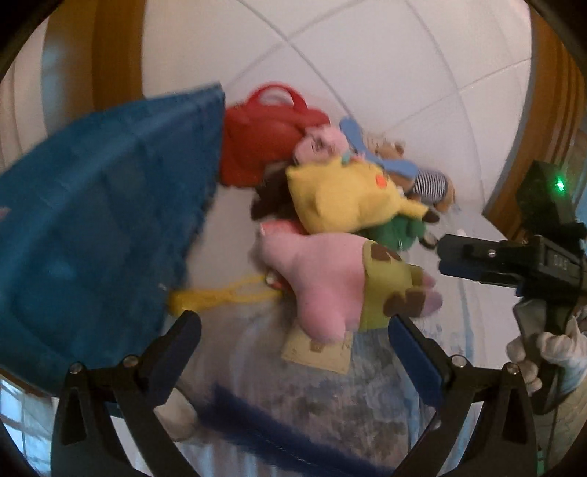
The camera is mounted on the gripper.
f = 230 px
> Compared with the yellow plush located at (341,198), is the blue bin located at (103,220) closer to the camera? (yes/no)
Yes
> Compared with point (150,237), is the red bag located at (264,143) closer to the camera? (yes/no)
No
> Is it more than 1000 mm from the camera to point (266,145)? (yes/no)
No
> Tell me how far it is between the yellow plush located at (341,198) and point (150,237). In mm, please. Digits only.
277
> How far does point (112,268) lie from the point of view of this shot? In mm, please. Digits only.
130
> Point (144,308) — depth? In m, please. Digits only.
0.178
